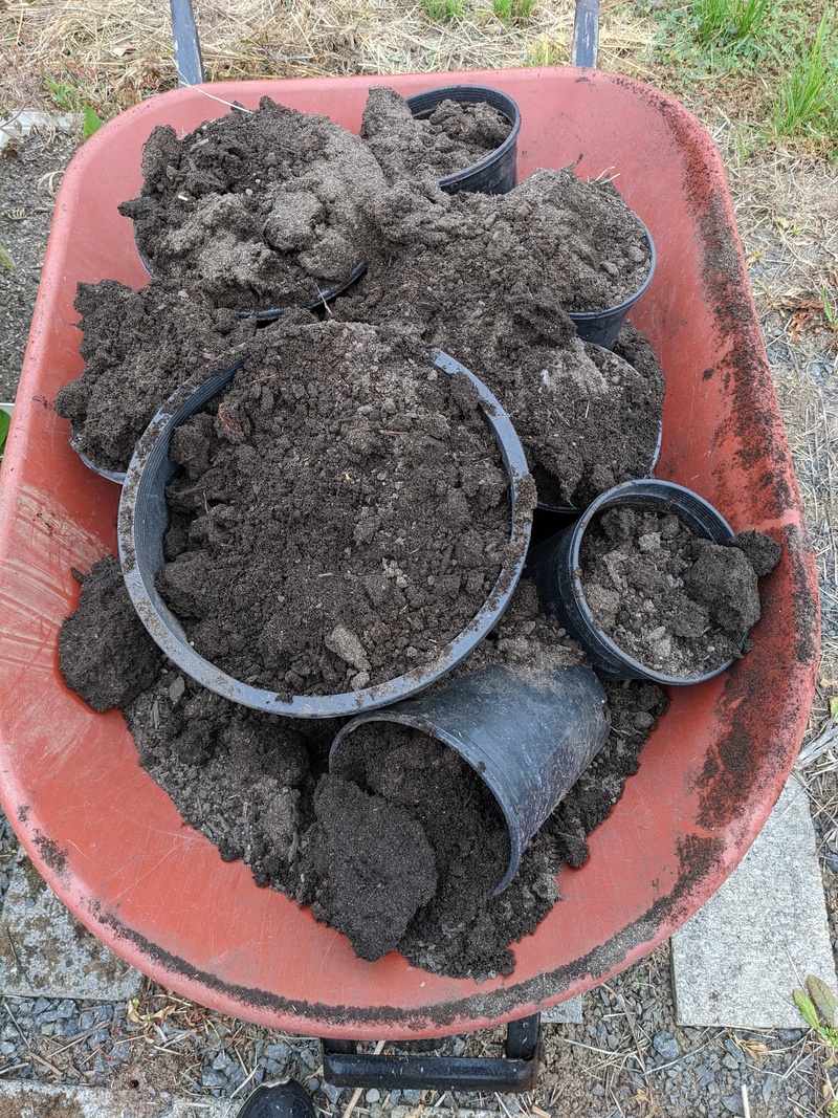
From where the picture was taken, the tipped-over plant pot at x=508, y=737 is about 0.667 m away.
In camera coordinates, the large black nursery pot at x=151, y=557 has a depth of 0.729 m.
In this image, the depth of the point at x=548, y=94 is roughly 0.973 m.
The distance from the camera to the point at x=79, y=652 comes out to 0.726 m.
